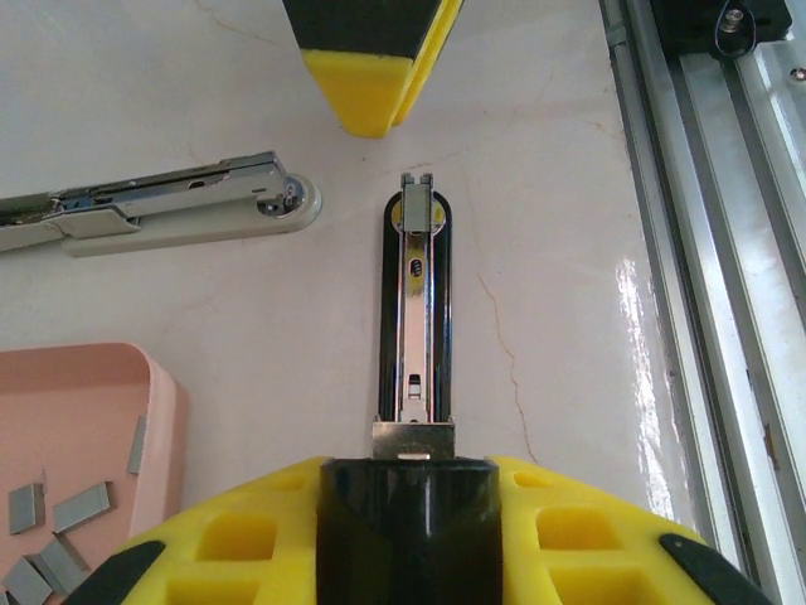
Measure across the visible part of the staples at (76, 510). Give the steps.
Actual size ≈ 2.7 cm
Opposite edges: (54, 522), (108, 494)
Apparent size = sqrt((108 - 54)^2 + (522 - 494)^2) = 61 px
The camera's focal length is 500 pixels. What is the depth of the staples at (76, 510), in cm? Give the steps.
Depth = focal length * actual size / apparent size = 500 * 2.7 / 61 = 22.1 cm
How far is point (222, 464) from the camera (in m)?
0.231
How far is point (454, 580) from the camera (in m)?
0.071
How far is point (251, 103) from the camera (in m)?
0.324
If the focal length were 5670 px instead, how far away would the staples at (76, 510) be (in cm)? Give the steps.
Depth = focal length * actual size / apparent size = 5670 * 2.7 / 61 = 251.0 cm
